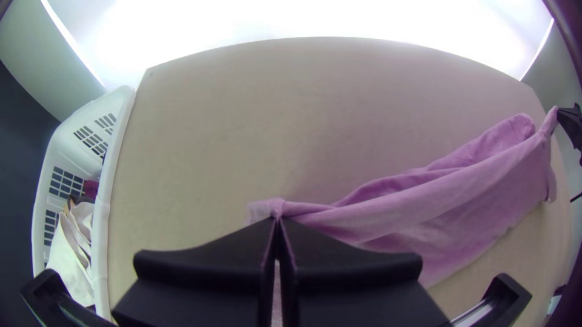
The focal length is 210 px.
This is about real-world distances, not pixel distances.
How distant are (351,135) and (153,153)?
0.245m

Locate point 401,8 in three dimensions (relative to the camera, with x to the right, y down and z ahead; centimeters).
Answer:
(35.1, -44.8, 37.9)

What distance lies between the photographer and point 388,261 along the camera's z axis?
3.9 centimetres

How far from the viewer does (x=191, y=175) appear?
0.221 m

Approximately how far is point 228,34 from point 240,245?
0.596 m

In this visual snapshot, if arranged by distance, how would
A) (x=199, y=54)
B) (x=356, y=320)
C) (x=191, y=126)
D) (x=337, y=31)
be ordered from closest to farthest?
1. (x=356, y=320)
2. (x=191, y=126)
3. (x=199, y=54)
4. (x=337, y=31)

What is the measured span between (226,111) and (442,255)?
0.982 feet

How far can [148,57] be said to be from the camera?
0.501 meters

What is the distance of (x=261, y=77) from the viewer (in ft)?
0.880

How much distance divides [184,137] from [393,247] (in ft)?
0.861

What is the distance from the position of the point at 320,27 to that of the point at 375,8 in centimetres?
17.6

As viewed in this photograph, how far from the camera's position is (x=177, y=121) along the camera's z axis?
25.4 centimetres

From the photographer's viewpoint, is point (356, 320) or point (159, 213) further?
point (159, 213)

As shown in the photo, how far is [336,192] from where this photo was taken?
198mm

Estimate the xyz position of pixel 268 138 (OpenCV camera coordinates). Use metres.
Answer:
(-0.008, -0.032, 0.229)

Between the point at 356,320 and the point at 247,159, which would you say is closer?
the point at 356,320

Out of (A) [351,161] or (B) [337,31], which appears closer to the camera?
(A) [351,161]

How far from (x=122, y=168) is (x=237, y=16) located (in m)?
0.462

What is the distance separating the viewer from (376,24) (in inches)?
17.59

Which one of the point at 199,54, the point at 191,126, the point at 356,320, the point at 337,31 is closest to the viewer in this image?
the point at 356,320

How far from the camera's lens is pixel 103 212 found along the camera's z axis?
0.204m

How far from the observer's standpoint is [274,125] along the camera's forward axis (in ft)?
0.770

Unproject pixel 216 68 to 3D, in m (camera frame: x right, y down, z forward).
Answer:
(-0.092, -0.152, 0.288)
